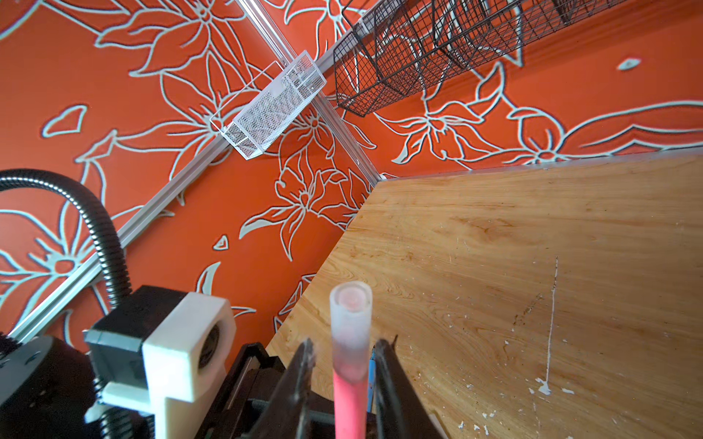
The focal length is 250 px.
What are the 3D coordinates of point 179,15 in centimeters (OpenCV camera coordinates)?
(-38.7, -43.7, 58.0)

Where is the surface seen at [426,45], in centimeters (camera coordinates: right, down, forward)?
(16.0, -30.3, 47.5)

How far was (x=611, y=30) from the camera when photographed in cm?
33.2

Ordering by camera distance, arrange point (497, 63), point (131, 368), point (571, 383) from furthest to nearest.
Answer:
point (497, 63) → point (571, 383) → point (131, 368)

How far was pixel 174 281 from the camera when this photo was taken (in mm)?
590

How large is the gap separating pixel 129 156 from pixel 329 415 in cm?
64.8

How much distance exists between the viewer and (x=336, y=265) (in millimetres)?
714

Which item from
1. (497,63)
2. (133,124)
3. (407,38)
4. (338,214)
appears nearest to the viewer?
(497,63)

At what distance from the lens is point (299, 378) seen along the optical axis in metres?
0.072

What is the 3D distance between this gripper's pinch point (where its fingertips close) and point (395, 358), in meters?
0.023

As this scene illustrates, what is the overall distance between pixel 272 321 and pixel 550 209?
71.1cm

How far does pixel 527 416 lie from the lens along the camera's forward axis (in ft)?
0.922

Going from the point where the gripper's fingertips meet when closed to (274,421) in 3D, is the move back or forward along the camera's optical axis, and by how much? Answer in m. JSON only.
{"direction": "back", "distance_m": 0.035}

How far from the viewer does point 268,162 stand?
0.708 metres

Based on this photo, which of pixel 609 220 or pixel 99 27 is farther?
pixel 99 27

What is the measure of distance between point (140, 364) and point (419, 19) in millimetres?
570

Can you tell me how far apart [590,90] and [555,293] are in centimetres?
30.5

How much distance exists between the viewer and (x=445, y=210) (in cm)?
57.9

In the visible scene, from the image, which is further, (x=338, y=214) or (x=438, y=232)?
(x=338, y=214)

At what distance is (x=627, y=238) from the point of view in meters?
0.328

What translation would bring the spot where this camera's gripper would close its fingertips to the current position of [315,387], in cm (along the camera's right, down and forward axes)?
(-5.4, 27.4, 39.1)

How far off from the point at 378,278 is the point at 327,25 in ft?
1.849

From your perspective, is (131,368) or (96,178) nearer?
(131,368)

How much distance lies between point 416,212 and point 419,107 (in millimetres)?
243

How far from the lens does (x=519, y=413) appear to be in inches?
11.28

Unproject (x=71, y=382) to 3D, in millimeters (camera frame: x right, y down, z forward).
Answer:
(-156, 92, 141)

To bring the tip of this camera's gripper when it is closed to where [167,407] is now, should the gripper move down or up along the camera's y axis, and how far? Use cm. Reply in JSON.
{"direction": "down", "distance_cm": 2.5}
